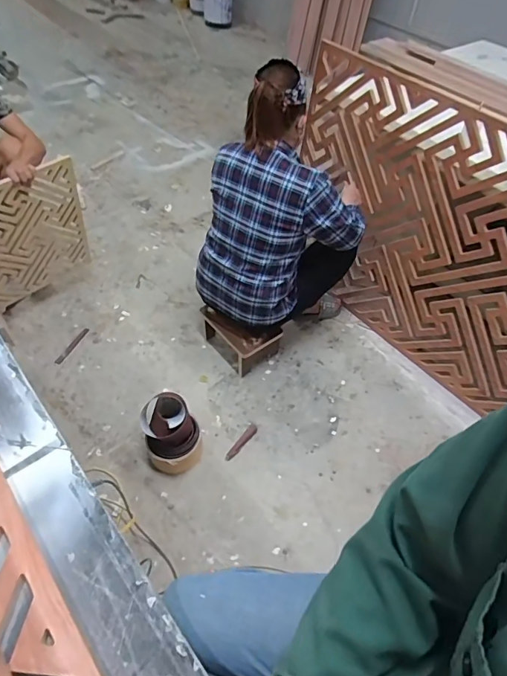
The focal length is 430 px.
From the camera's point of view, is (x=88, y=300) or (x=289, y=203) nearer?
(x=289, y=203)

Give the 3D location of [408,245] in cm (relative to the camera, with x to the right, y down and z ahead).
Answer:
(57.3, -33.7, 156.9)

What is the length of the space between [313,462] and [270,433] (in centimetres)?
17.9

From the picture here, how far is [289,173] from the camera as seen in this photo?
1.248m

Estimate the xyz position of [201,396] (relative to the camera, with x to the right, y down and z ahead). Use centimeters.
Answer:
(-18.5, 21.5, 159.9)

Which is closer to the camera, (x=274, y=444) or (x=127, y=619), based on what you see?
(x=127, y=619)

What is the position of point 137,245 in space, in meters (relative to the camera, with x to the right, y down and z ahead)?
(-0.557, -0.447, 2.143)

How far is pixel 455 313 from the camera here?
1508 mm

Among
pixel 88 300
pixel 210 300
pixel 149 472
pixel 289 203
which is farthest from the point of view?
pixel 88 300

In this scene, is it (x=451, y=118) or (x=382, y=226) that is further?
(x=382, y=226)

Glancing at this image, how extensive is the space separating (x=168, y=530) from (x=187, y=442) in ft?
0.872

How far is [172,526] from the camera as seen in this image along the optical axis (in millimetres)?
1319

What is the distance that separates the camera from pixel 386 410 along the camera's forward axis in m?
1.594

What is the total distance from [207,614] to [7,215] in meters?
1.400

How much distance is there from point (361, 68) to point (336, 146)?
266 millimetres

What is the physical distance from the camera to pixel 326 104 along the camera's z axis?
160.4 cm

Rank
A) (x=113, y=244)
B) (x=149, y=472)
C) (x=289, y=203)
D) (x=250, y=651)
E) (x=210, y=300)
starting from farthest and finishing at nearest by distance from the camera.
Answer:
(x=113, y=244) → (x=210, y=300) → (x=149, y=472) → (x=289, y=203) → (x=250, y=651)

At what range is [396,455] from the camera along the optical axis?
4.819ft

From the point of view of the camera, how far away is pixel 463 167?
1304 mm

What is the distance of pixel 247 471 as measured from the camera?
4.711 ft

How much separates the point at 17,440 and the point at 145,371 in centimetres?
101.1

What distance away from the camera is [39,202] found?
152.2 cm

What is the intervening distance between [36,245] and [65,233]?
0.118 metres
